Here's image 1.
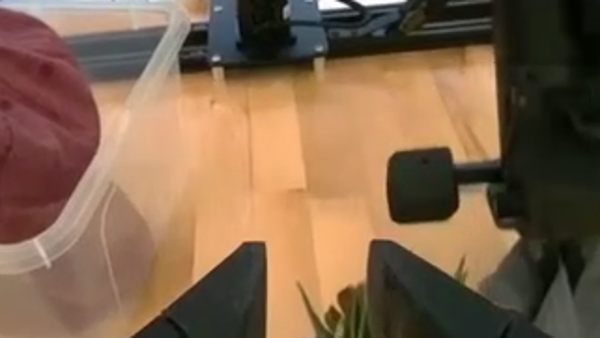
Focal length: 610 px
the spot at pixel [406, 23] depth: 639 millimeters
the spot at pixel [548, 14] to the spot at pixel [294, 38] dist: 380 millimeters
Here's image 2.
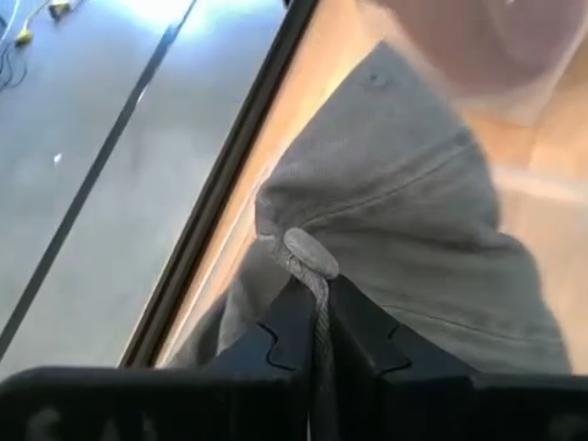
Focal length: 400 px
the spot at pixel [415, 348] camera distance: 66 millimeters
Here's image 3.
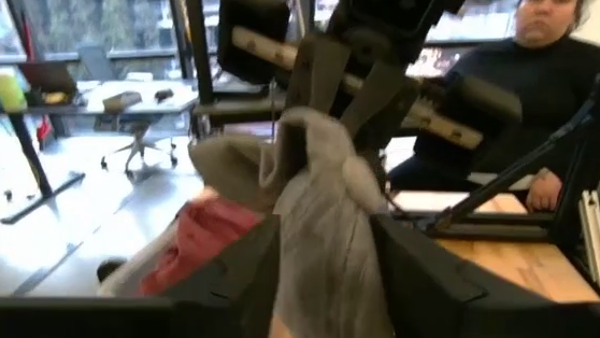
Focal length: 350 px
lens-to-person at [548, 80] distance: 1060 millimeters
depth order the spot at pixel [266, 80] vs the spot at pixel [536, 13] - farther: the spot at pixel [536, 13]
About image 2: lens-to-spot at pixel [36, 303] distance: 1500 millimeters
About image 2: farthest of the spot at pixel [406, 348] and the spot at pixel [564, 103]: the spot at pixel [564, 103]
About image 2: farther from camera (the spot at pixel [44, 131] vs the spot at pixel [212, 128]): the spot at pixel [44, 131]
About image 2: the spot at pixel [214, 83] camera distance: 1683 millimeters
